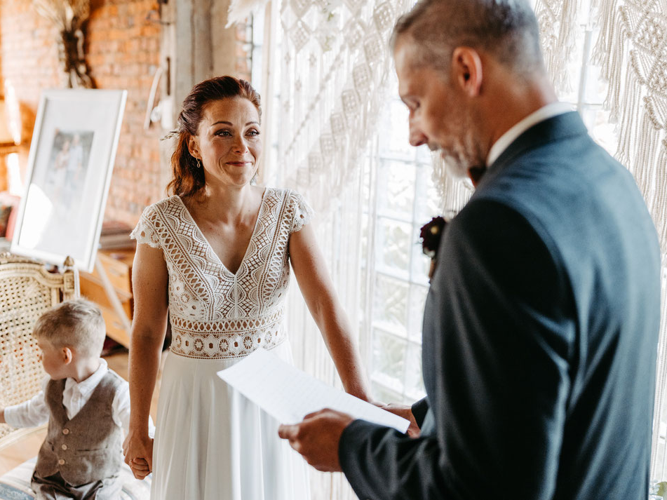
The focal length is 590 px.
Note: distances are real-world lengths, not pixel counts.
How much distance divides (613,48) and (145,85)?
10.8 ft

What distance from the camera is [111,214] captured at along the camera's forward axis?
463 cm

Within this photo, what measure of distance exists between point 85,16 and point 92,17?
68 mm

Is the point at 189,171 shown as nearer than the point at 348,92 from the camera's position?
Yes

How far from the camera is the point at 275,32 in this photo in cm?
239

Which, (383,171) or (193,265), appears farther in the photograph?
(383,171)

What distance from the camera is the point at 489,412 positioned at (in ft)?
2.08

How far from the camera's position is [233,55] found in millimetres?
2976

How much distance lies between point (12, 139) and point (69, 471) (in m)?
4.68

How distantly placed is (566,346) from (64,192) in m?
2.76

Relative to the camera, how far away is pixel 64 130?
297cm

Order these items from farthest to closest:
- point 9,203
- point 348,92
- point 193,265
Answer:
point 9,203, point 348,92, point 193,265

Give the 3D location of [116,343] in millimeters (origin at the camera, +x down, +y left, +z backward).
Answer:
(659, 1531, -4168)

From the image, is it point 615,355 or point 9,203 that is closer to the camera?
point 615,355

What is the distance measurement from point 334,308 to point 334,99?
2.70 feet

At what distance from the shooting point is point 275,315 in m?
1.59

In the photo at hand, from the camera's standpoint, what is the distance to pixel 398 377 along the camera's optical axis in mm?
2240

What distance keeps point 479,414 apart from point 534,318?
12 cm

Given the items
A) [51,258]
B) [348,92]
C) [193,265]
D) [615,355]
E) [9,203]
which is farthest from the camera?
[9,203]

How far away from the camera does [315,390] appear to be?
1.11m

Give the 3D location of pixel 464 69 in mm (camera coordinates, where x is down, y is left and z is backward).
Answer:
(-219, -159, -711)

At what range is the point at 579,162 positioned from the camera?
71 centimetres

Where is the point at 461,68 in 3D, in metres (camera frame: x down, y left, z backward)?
(-0.22, -0.16, -0.71)
